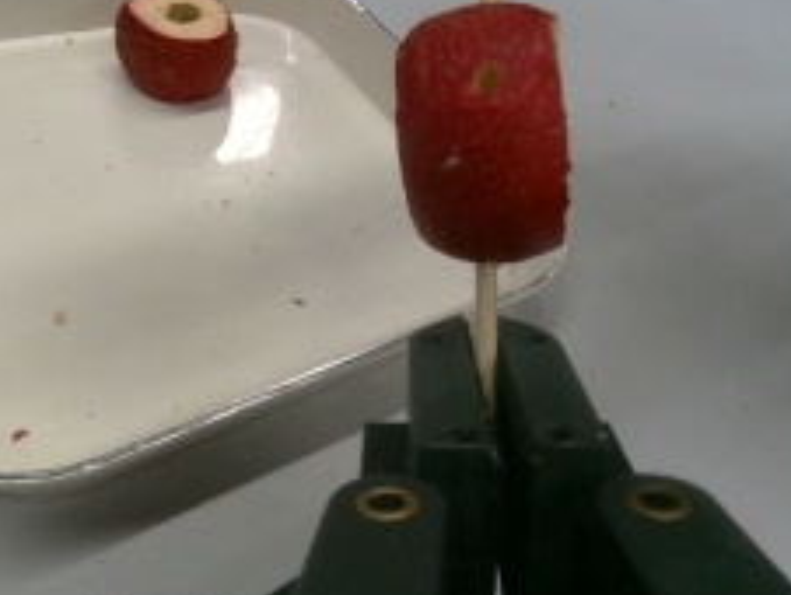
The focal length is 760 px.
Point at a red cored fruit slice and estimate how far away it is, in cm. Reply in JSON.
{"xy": [484, 134], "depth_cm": 7.0}
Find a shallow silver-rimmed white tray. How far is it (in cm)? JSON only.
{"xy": [106, 264], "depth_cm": 16.3}
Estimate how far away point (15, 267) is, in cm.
15.7
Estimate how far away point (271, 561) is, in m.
0.133
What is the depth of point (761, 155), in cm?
26.4
